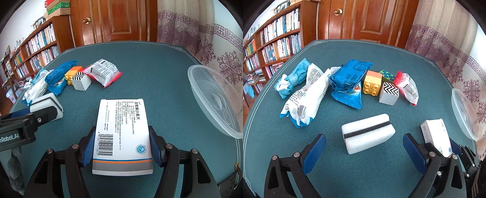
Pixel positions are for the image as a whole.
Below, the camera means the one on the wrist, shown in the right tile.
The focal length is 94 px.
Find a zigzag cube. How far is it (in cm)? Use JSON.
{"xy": [389, 93], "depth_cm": 15.8}
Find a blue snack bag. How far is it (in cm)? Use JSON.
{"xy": [347, 76], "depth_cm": 14.4}
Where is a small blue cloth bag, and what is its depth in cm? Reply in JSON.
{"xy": [293, 79], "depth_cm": 15.3}
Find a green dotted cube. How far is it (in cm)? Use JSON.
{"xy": [387, 75], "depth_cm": 21.4}
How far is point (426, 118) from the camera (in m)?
0.17
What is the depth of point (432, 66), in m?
0.38
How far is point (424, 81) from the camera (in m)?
0.27
